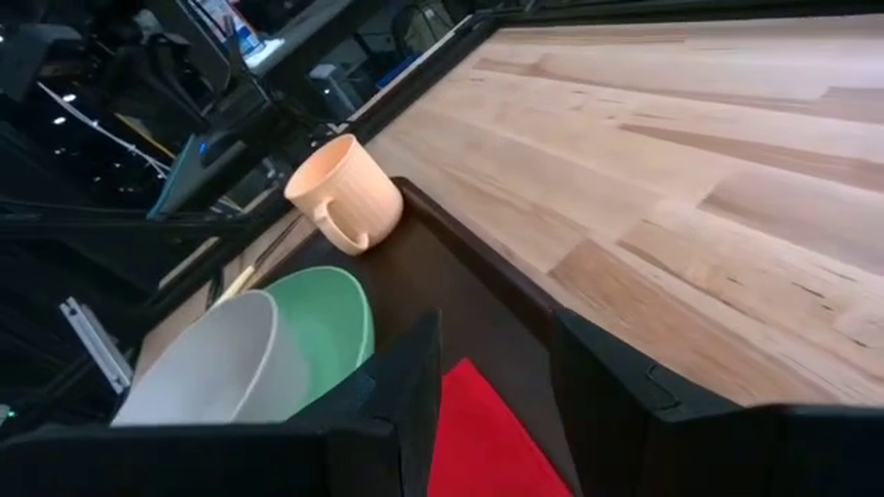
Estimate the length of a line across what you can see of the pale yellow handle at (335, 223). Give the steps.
True size ≈ 5.7 cm
Endpoints: (317, 205), (362, 252)
Apparent size = √((362 - 317)² + (252 - 205)²) = 65 px
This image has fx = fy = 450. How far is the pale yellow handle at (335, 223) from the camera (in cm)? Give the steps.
Depth = focal length × true size / apparent size = 450 × 5.7 / 65 = 39.5 cm
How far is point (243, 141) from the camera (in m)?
0.621
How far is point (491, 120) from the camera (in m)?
0.501
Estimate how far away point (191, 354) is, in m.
0.377
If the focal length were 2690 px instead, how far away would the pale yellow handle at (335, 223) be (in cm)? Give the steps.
Depth = focal length × true size / apparent size = 2690 × 5.7 / 65 = 235.9 cm
